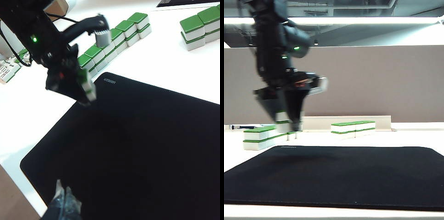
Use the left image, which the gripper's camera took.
hmm, the tile near column 89, row 88... left of my hand or right?
A: left B: right
Answer: B
Work out how far the tile near column 89, row 88 is from the camera's viewpoint.
A: 35 centimeters B: 19 centimeters
Answer: A
